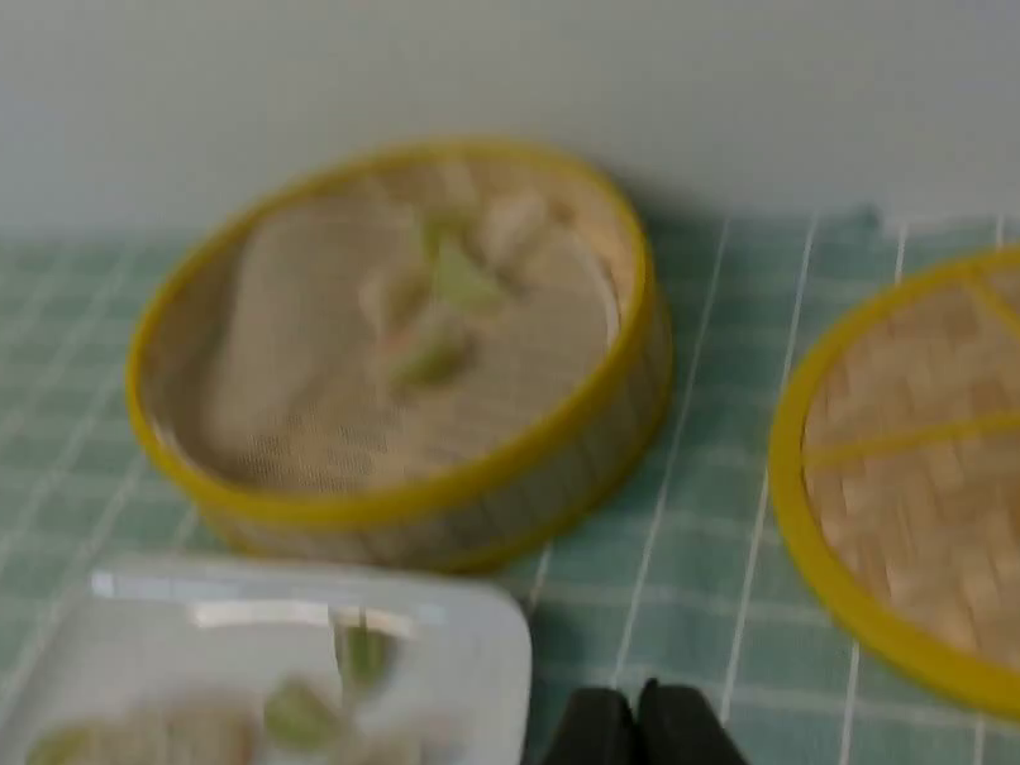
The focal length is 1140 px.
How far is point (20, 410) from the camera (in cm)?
68.2
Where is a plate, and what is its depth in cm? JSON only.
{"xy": [185, 624], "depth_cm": 53.8}
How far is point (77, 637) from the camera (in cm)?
53.4
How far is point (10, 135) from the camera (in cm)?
69.9
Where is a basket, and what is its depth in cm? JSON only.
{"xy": [511, 469], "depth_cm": 47.5}
